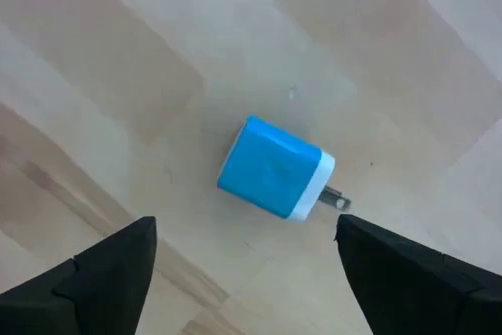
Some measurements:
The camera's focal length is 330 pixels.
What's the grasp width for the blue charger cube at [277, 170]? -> About 4 cm across.
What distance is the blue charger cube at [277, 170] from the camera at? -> The camera is 13 cm from the blue charger cube at [277, 170].
